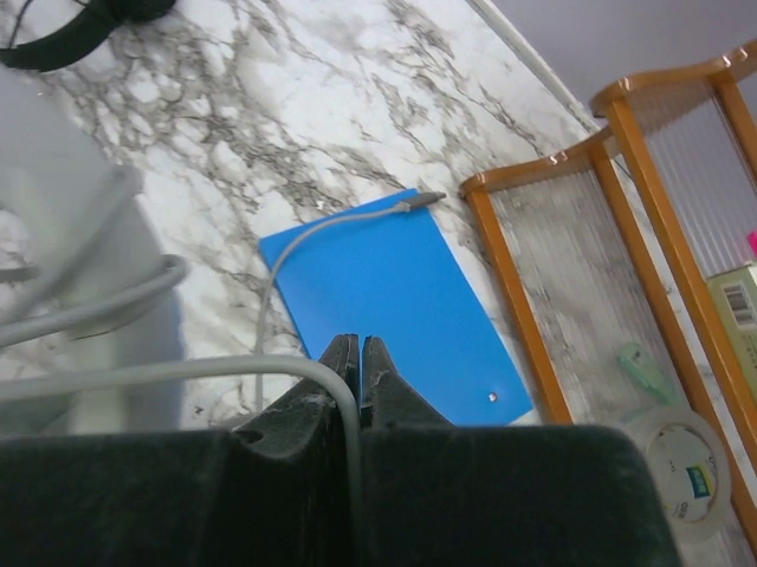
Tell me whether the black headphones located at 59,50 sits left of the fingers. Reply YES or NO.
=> YES
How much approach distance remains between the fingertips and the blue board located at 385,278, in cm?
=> 18.6 centimetres
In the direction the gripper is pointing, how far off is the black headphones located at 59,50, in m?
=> 0.267 metres
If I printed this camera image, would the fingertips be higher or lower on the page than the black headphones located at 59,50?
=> lower
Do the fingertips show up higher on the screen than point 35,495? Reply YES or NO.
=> YES
